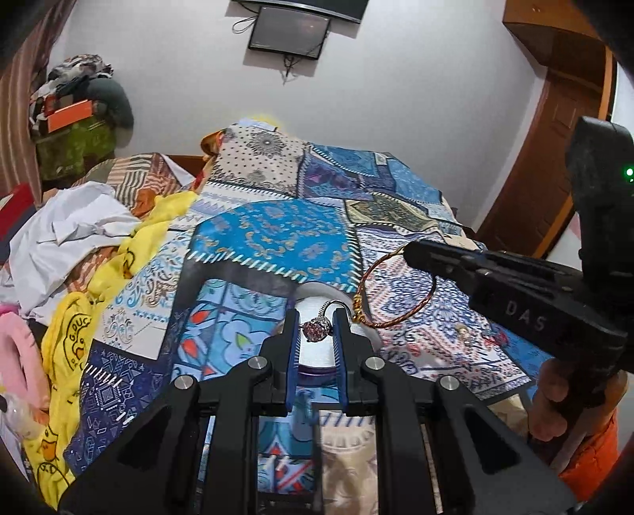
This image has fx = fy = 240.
- Range to the small earring at (461,330)? No need to be exact. Say it as you would aloud.
- Twenty-four centimetres.
- Please determine whether the blue patchwork bedspread at (277,233) is closer to the camera than the red stone at (316,329). Return a boolean.
- False
- Tell me the distance from the viewpoint to the spot at pixel (254,226). No need to be exact. Say it as you would aloud.
- Thirty-one centimetres.
